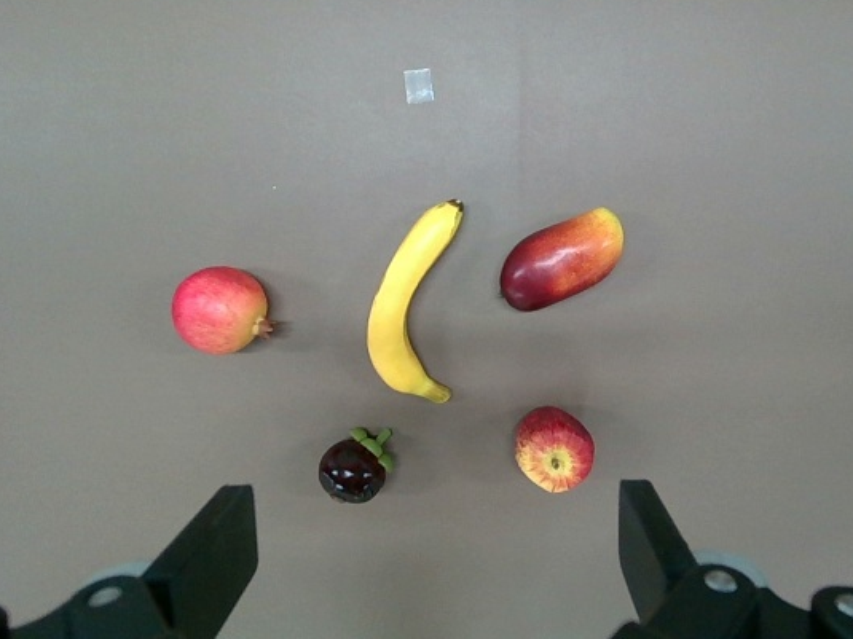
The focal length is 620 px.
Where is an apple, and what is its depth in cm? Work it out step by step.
Position in the image: (555, 450)
Opposite edges: (522, 419), (584, 481)
Apparent span = √((584 - 522)² + (481 - 419)²) = 88 px
Real span ≈ 7.6 cm
Distance from the camera = focal length × real span / apparent span = 620 × 7.6 / 88 = 53.5 cm
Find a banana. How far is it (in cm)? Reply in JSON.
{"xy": [404, 303], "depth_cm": 55.2}
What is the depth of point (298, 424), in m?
0.601
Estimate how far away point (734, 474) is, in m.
0.607
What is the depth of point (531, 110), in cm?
56.2
